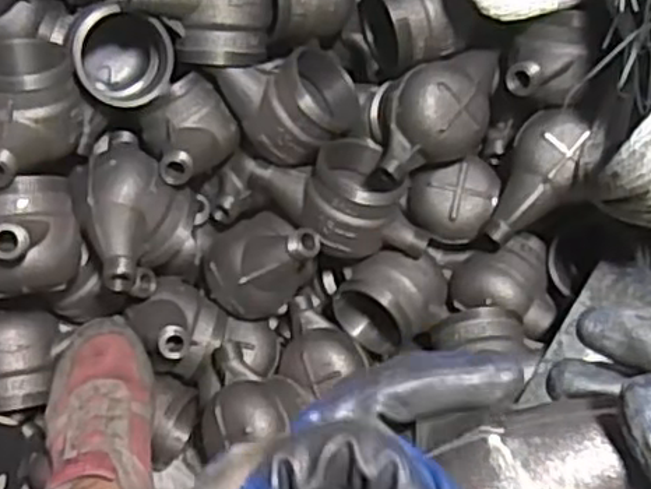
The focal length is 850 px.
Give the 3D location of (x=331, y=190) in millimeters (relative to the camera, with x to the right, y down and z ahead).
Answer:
(5, -43, 687)

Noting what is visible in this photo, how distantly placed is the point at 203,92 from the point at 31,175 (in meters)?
0.158

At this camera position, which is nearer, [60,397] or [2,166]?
[2,166]

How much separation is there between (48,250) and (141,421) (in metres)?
0.155

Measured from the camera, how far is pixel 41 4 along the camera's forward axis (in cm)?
72.7

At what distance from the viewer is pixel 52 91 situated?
0.632 metres

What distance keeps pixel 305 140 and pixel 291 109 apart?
0.029m

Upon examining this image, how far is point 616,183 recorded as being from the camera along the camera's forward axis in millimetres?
576

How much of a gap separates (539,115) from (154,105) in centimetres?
31.5

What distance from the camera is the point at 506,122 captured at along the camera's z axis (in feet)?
2.450

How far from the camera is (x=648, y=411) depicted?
0.246 m

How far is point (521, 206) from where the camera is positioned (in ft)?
2.313

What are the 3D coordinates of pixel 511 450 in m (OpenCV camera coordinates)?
(0.059, 0.066, 0.270)

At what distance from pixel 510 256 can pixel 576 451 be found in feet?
1.616

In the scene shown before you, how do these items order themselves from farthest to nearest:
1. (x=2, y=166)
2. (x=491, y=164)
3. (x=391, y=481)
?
1. (x=491, y=164)
2. (x=2, y=166)
3. (x=391, y=481)

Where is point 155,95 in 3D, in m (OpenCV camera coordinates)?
(-0.138, -0.121, 0.691)

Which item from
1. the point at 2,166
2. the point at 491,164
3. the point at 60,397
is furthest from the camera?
the point at 491,164

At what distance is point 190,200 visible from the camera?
27.61 inches

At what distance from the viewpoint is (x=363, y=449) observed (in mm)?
245

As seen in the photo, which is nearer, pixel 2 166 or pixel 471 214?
pixel 2 166

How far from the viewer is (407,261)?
728 millimetres

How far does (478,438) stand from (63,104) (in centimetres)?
46.9
